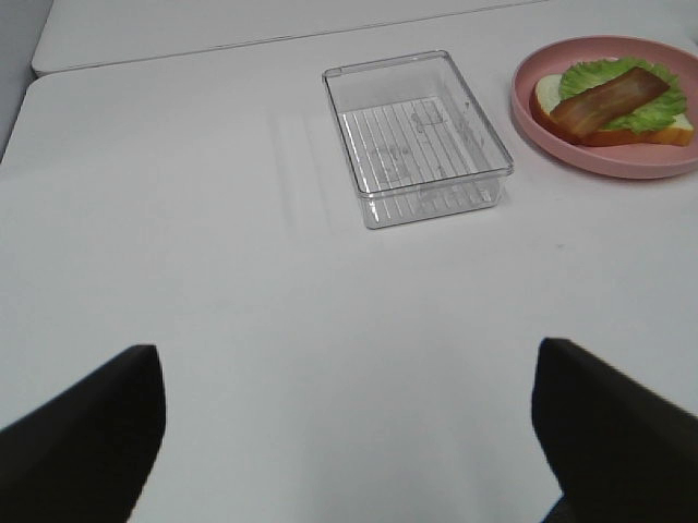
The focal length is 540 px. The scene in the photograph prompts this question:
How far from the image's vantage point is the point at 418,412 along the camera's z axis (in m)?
0.36

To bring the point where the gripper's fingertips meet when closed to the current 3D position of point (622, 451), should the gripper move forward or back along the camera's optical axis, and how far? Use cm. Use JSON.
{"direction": "back", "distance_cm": 3.3}

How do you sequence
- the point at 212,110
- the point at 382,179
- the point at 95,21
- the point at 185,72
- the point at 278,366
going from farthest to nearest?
the point at 95,21, the point at 185,72, the point at 212,110, the point at 382,179, the point at 278,366

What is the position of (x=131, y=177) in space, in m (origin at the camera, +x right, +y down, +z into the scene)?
(-0.212, -0.060, 0.532)

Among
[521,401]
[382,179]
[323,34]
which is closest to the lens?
[521,401]

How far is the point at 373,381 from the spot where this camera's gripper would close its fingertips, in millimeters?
269

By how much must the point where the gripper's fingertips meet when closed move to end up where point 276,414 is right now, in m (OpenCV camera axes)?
(-0.048, 0.089, 0.247)

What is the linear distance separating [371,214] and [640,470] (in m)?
0.38

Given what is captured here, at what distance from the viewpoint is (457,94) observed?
537 mm

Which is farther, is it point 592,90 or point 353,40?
point 353,40

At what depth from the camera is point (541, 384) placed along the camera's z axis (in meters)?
0.12

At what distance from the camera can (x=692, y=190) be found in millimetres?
484

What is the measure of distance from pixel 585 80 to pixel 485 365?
0.34 metres

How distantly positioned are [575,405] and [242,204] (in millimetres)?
427

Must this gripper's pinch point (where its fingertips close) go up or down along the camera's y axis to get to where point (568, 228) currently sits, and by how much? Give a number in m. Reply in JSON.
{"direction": "up", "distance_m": 0.040}

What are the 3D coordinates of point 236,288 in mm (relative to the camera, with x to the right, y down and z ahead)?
(-90, 41, 439)

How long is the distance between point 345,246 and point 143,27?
47.2 centimetres

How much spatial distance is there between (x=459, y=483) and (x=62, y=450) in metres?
0.30

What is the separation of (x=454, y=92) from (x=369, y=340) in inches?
11.00

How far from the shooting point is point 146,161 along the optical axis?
54.5cm

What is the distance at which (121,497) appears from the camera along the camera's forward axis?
0.327 feet

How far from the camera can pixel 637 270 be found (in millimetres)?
431

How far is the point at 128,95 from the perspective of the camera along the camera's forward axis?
0.62 m

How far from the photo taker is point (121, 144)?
0.56 meters

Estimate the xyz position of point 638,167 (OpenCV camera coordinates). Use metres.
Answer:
(0.252, -0.061, 0.470)

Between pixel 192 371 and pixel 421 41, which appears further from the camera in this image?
pixel 421 41

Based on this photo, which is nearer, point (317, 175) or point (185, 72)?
point (317, 175)
